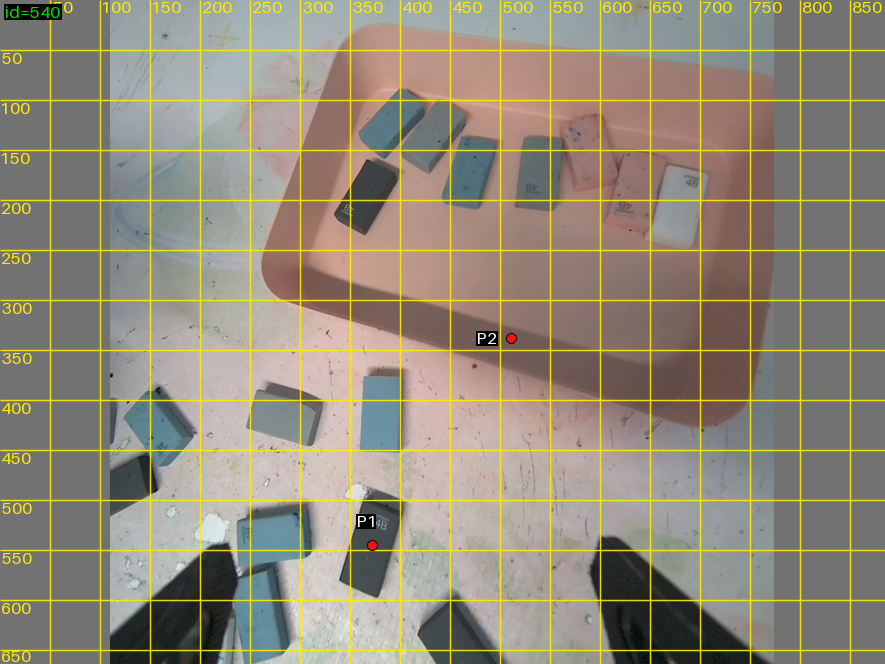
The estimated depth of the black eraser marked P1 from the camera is 22.1 cm.
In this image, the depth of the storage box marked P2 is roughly 24.0 cm.
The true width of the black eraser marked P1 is 2.5 cm.
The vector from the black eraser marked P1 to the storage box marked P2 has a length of 14.5 cm.
